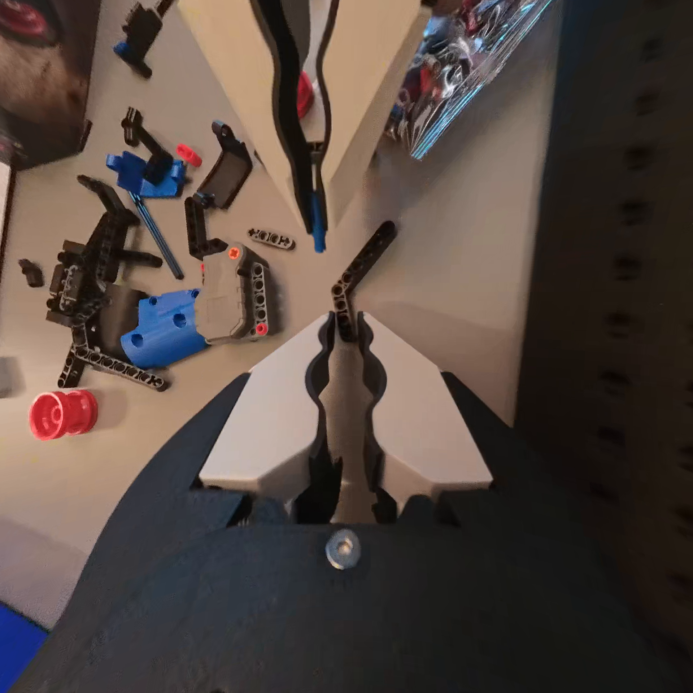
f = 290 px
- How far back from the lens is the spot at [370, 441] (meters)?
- 0.073m.
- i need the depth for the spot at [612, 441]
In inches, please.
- 4.2in.
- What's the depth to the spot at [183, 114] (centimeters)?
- 19.8cm.
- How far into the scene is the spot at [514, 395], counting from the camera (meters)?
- 0.133m.
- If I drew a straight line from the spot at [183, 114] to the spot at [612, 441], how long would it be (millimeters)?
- 298mm.
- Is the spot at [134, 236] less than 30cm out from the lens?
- Yep.
